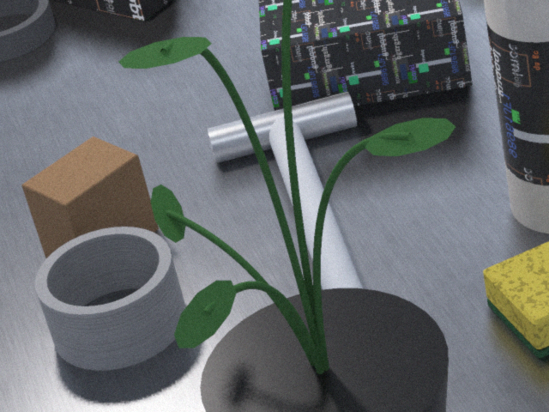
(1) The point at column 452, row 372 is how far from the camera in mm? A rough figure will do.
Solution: 1038
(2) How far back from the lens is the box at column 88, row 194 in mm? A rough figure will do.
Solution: 1159
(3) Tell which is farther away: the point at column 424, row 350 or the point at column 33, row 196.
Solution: point at column 33, row 196
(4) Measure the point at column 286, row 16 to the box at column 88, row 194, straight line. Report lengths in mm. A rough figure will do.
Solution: 421
